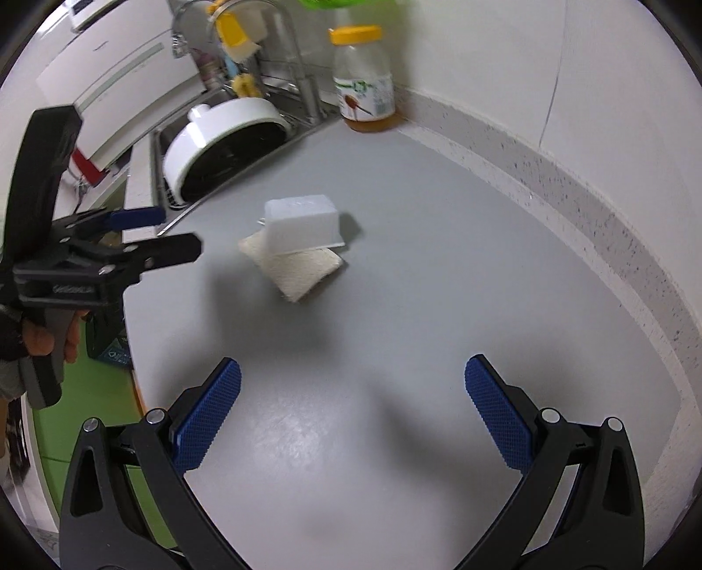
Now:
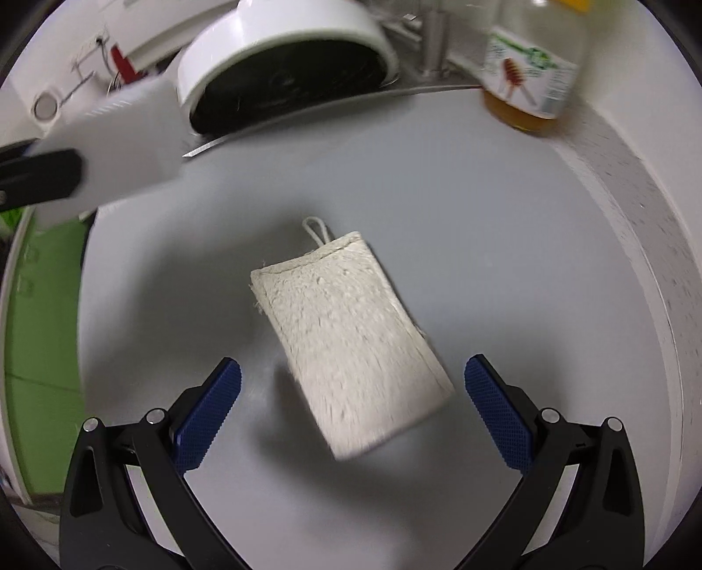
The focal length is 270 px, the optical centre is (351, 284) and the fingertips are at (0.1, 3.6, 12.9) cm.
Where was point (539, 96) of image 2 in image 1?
[370, 108]
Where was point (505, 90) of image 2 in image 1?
[352, 113]
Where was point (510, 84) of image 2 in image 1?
[352, 109]
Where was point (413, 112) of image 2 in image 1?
[308, 149]
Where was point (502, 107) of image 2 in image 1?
[357, 123]
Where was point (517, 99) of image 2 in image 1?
[361, 115]
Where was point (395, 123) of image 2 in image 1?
[300, 159]
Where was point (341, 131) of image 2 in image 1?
[268, 175]
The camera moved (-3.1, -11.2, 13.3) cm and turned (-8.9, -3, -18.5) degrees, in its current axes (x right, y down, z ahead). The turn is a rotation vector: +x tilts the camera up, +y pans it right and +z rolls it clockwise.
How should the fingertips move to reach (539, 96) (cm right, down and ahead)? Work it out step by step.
Same point in image 1: (370, 108)
Lens distortion: too large to triangulate
Depth by eye ≈ 14.9 cm
Right of the camera ≈ 16.5 cm
Down from the camera ≈ -16.5 cm
Offset = (right, down, depth) − fingertips = (16.5, -16.5, 14.9) − (0.1, 3.6, 12.9) = (16.4, -20.1, 2.0) cm
Is that point where the fingertips would close? no
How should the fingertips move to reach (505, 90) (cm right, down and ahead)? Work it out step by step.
Same point in image 1: (352, 113)
Lens distortion: too large to triangulate
Depth by eye ≈ 16.7 cm
Right of the camera ≈ 14.1 cm
Down from the camera ≈ -17.7 cm
Offset = (right, down, depth) − fingertips = (14.1, -17.7, 16.7) − (0.1, 3.6, 12.9) = (14.0, -21.3, 3.8) cm
Is that point where the fingertips would close? no
